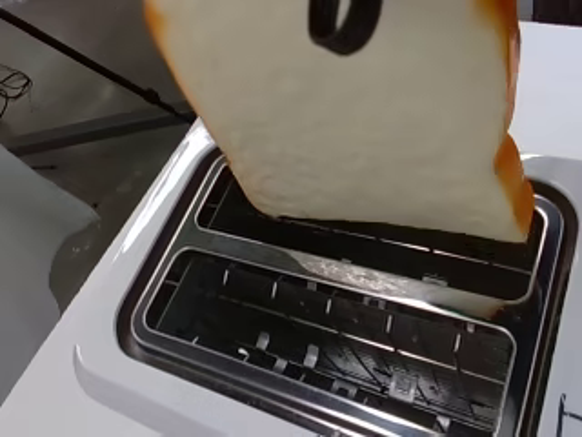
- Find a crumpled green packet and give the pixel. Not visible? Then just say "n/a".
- n/a
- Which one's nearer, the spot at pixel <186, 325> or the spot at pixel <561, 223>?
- the spot at pixel <561, 223>
